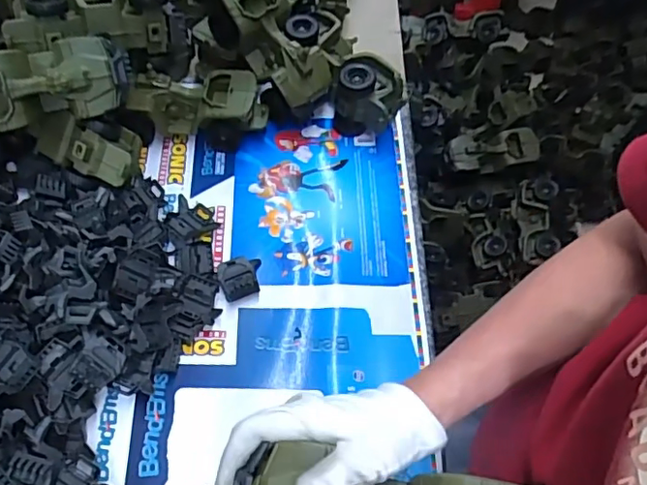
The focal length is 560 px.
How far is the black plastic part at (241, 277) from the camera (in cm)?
62.8
